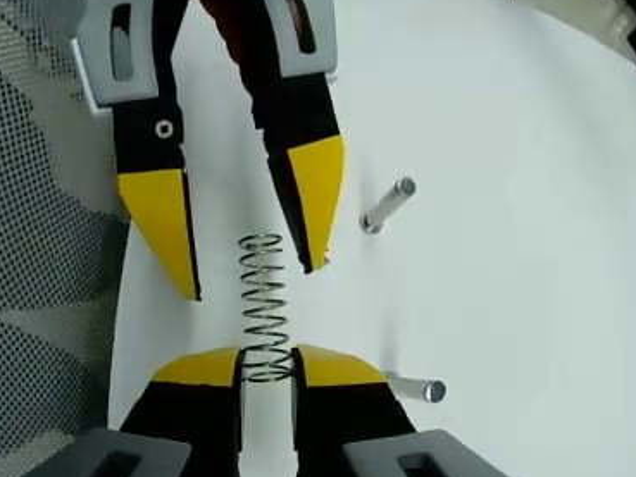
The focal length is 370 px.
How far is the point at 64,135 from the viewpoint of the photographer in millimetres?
175

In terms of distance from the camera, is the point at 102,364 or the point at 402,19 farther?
the point at 402,19

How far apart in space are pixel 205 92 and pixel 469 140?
0.741 feet

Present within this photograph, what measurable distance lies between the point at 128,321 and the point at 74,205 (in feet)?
0.26

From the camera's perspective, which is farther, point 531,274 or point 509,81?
point 509,81

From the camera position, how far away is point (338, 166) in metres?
0.12

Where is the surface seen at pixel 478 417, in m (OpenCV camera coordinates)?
(0.117, 0.128, 0.220)

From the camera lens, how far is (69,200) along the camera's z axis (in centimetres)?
18.3

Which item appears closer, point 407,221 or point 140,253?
point 140,253

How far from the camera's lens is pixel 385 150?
26.9 cm

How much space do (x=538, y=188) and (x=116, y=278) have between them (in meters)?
0.36

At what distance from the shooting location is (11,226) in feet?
0.46

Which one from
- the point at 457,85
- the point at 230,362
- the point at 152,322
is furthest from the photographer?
the point at 457,85

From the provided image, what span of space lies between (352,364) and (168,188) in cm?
7.5

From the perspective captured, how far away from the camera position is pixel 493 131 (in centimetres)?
30.6

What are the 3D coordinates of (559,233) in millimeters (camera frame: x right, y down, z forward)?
(228, 3, 288)

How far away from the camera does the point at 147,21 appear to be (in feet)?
0.28

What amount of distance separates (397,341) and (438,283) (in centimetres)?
5.1

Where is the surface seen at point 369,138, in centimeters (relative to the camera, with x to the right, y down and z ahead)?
(4.1, -7.5, 27.0)

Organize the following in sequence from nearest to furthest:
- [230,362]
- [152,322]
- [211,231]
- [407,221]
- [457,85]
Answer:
[230,362] < [152,322] < [211,231] < [407,221] < [457,85]

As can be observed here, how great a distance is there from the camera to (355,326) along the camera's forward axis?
223 millimetres

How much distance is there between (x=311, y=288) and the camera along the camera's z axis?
0.736 feet

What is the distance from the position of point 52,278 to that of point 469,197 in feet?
0.98
